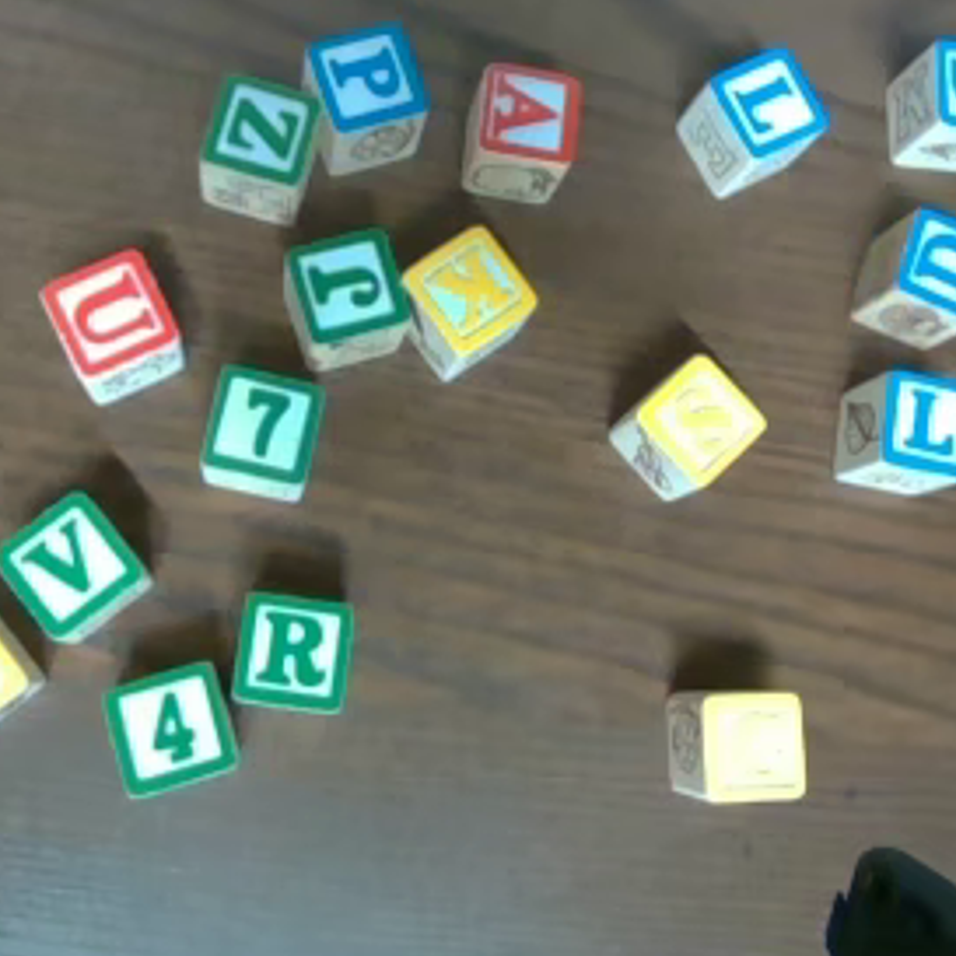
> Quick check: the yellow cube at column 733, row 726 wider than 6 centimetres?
No
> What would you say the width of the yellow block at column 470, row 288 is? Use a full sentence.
In reality, the yellow block at column 470, row 288 is 3.0 centimetres wide.
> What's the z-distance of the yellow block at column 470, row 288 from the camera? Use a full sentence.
The distance between the camera and the yellow block at column 470, row 288 comes out to 33.2 centimetres.
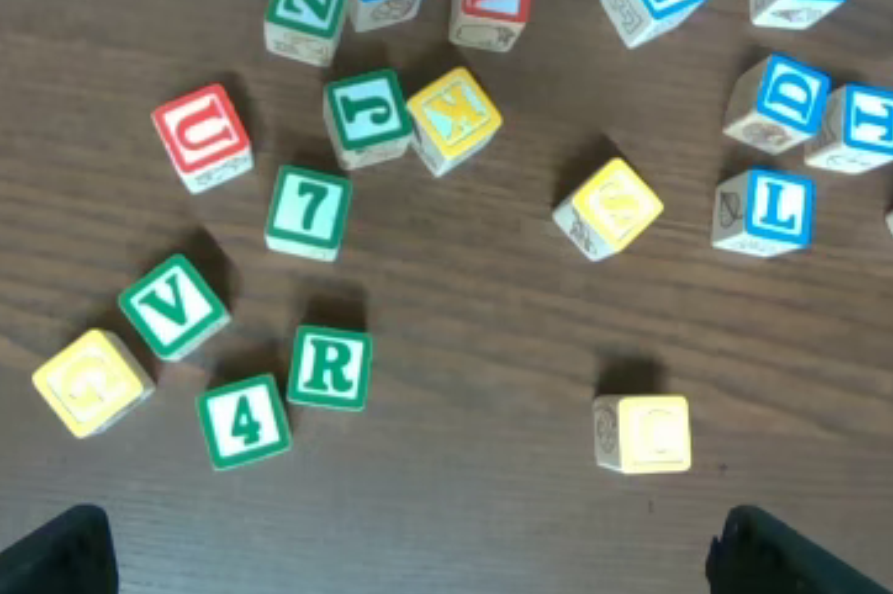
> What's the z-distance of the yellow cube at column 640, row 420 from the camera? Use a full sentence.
The distance between the camera and the yellow cube at column 640, row 420 comes out to 32.4 centimetres.
